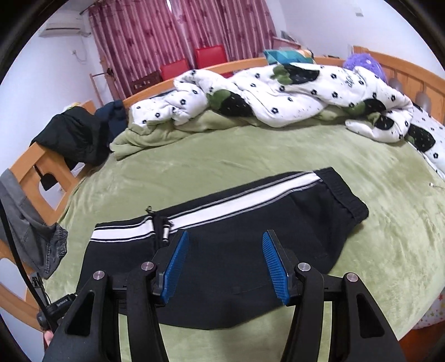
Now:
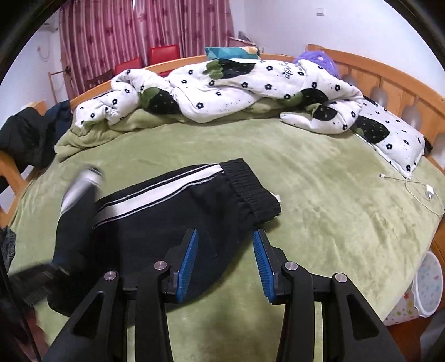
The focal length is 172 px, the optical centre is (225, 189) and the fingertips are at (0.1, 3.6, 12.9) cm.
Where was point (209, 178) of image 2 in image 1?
[309, 185]
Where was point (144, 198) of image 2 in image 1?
[245, 201]
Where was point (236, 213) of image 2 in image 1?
[339, 217]
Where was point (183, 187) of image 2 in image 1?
[286, 193]
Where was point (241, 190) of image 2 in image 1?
[340, 197]
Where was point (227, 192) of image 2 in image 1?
[329, 199]
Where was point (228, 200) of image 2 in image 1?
[330, 206]
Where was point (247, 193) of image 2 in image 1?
[345, 200]
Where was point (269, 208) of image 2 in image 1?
[362, 213]
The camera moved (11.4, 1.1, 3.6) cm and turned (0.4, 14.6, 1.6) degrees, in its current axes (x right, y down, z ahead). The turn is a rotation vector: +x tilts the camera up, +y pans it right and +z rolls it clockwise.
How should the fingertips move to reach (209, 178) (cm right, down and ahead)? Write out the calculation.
In image 1: (309, 185)
Lens distortion: too large to triangulate
Estimated depth ≈ 31.7 cm
Right of the camera = (x − centre x) × depth / focal length = (209 − 225) × 31.7 / 172 = -2.9 cm
Down from the camera = (y − centre y) × depth / focal length = (178 − 189) × 31.7 / 172 = -2.0 cm
From the fingertips = (right, down, depth) − fingertips = (-2.9, -2.0, 31.7) − (0.1, 3.6, 12.9) = (-3.0, -5.6, 18.8) cm
Would closing now pinch that exact spot? no
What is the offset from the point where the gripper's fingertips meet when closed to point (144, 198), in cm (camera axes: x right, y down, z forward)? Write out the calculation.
In image 1: (245, 201)
Lens distortion: too large to triangulate
Estimated depth ≈ 31.9 cm
Right of the camera ≈ -16.4 cm
Down from the camera ≈ 1.9 cm
From the fingertips = (right, down, depth) − fingertips = (-16.4, 1.9, 31.9) − (0.1, 3.6, 12.9) = (-16.5, -1.7, 19.0) cm
Would closing now pinch that exact spot? no
